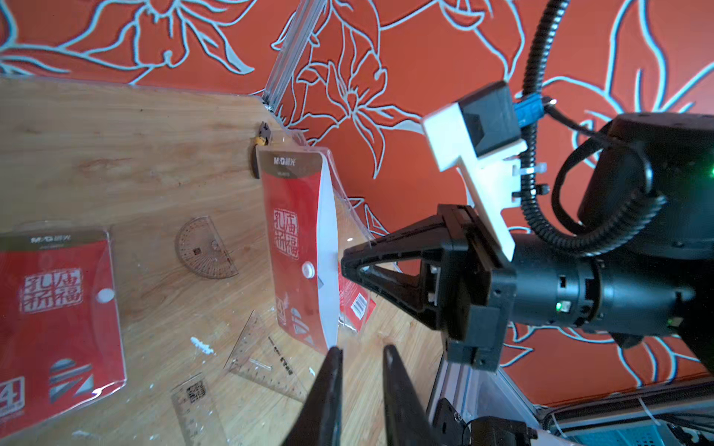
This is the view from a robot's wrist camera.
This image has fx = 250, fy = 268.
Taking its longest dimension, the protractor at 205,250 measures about 88 mm.
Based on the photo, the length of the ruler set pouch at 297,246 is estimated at 149 mm.
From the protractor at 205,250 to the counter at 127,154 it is 173 mm.
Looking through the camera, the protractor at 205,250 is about 345 mm away.
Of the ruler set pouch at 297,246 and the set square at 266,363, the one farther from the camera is the set square.
